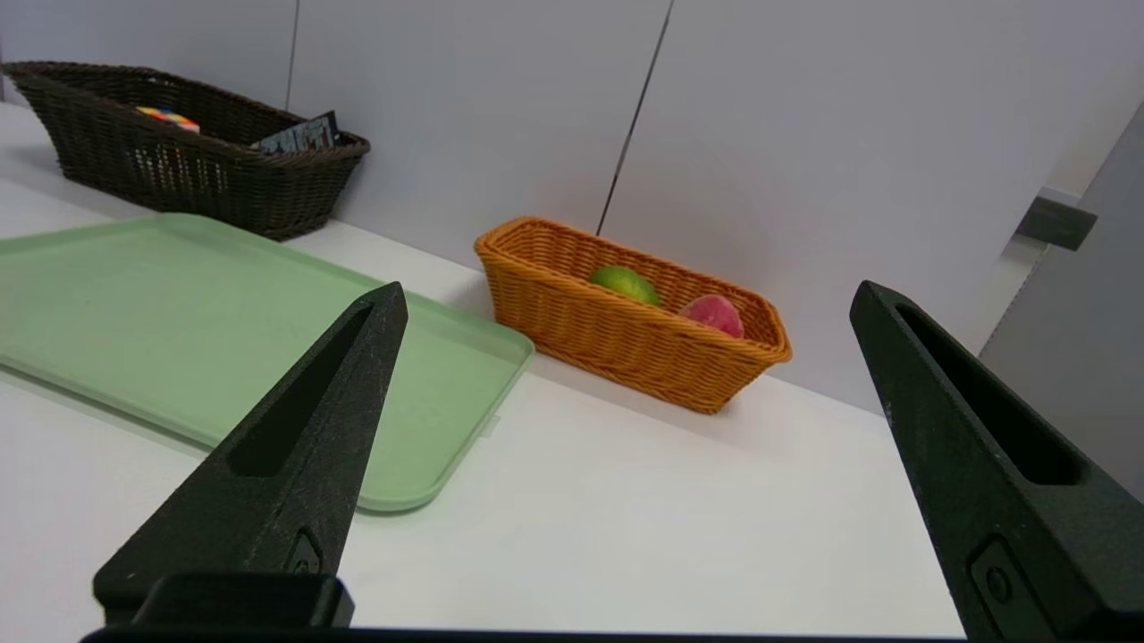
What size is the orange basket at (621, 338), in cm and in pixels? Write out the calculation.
True size ≈ 25.4 cm
Edges: (484, 267), (769, 366)
Size in the image = √((769 - 484)² + (366 - 267)²) = 302 px
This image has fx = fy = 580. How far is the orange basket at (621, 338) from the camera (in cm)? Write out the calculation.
Distance from the camera = focal length × true size / size in the image = 580 × 25.4 / 302 = 48.8 cm
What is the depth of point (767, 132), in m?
0.589
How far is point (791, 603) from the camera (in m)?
0.339
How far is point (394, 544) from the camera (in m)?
0.293
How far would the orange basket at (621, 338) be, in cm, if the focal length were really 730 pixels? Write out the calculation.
Distance from the camera = focal length × true size / size in the image = 730 × 25.4 / 302 = 61.4 cm
